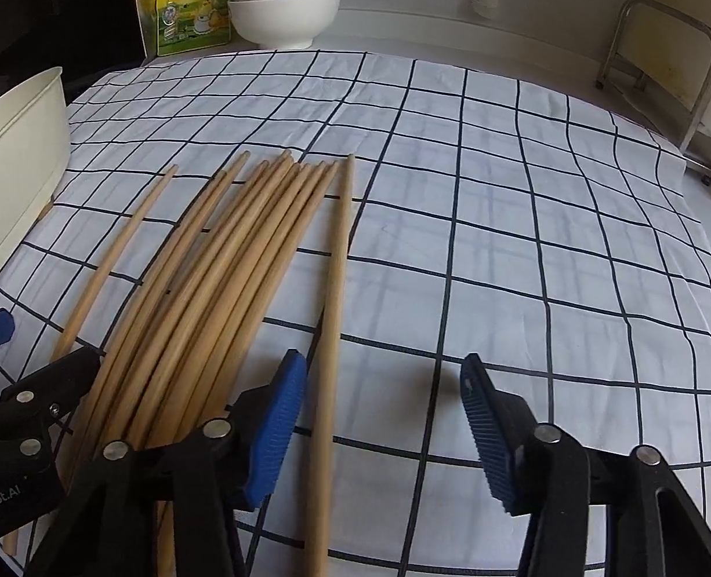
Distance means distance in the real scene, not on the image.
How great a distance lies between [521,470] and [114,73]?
0.564 metres

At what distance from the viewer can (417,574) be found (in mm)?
84

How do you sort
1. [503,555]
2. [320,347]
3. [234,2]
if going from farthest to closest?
[234,2] > [320,347] > [503,555]

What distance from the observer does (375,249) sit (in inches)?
6.42

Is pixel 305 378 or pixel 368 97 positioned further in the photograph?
pixel 368 97

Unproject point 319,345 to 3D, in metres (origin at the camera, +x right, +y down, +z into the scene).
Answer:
(-0.014, 0.022, 0.135)

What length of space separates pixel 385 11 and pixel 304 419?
0.493 meters

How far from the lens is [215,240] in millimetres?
157

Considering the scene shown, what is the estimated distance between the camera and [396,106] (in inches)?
9.96

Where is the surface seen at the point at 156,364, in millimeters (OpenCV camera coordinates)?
(-79, 30, 123)

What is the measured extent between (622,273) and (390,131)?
0.175 m

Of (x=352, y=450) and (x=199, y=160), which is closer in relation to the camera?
(x=352, y=450)

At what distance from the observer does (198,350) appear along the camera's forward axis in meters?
0.124

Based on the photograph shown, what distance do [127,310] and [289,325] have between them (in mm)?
79

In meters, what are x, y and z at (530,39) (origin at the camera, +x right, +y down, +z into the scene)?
(0.232, -0.343, 0.355)

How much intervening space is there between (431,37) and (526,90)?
224 mm

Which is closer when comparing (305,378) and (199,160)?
(305,378)

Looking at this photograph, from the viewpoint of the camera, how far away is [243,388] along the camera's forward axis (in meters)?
0.123

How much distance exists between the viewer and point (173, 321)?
5.16 inches

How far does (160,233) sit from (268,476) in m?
0.145

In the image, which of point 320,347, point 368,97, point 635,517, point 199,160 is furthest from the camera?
point 368,97

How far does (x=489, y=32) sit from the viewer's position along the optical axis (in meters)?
0.363

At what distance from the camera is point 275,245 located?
15.9cm
